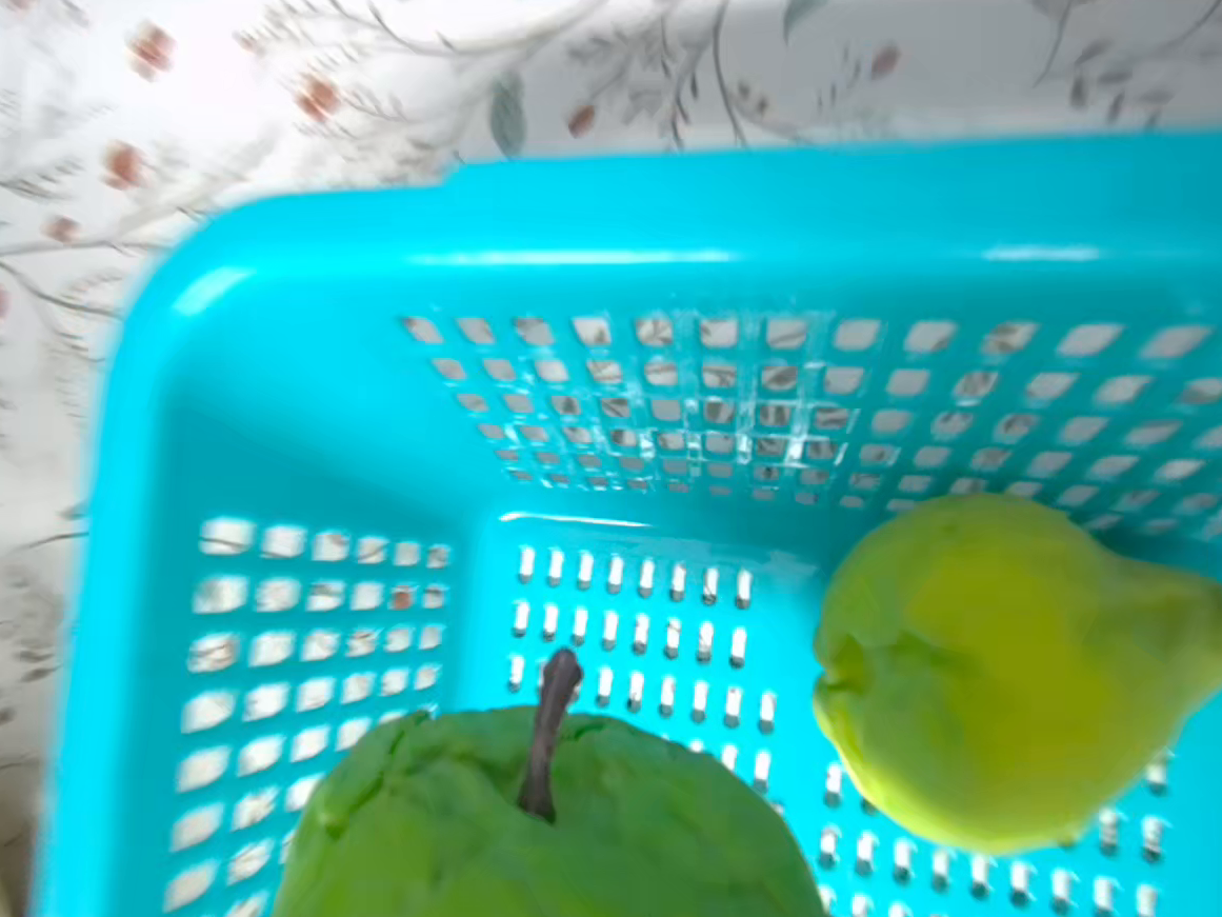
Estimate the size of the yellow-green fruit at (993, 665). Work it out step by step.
True span ~ 6.3 cm
Edge pixels: (866, 798), (1107, 548)
Apparent span = sqrt((1107 - 866)**2 + (798 - 548)**2) = 347 px
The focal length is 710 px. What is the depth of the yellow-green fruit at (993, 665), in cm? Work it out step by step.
Distance = focal length * true span / apparent span = 710 * 6.3 / 347 = 12.9 cm
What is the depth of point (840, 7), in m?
0.196
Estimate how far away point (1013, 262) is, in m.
0.092
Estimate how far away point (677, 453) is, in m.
0.161
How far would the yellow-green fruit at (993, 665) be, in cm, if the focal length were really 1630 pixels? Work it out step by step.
Distance = focal length * true span / apparent span = 1630 * 6.3 / 347 = 29.6 cm
